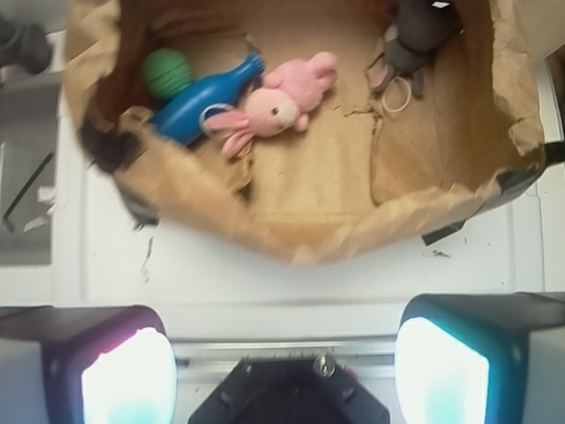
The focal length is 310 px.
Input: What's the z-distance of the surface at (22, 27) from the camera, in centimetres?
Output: 28.2cm.
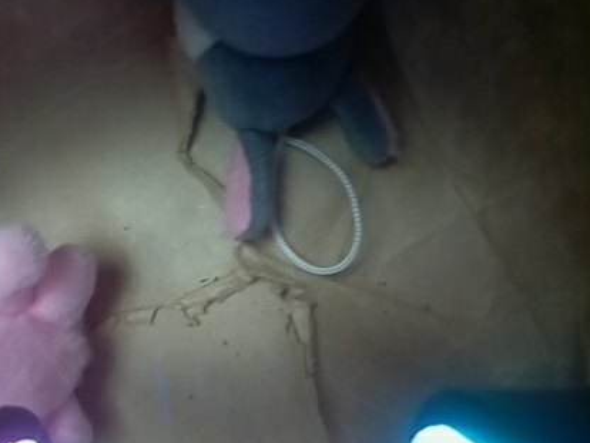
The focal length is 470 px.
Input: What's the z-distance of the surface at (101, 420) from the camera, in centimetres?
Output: 12.2cm.
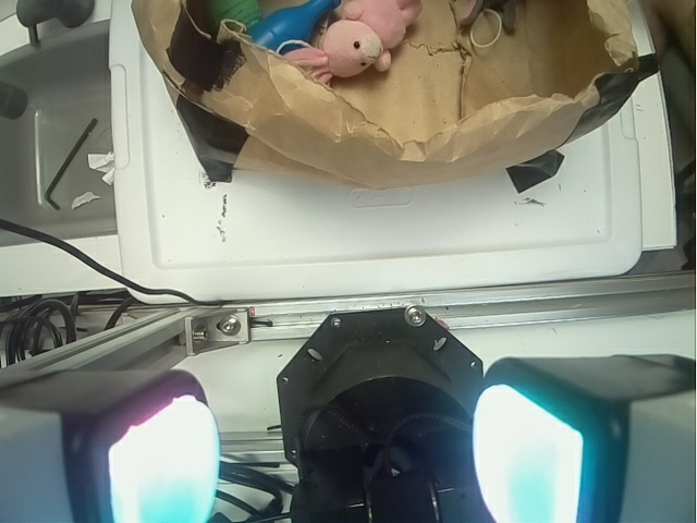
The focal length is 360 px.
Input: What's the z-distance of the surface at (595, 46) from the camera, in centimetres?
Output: 16.9cm.
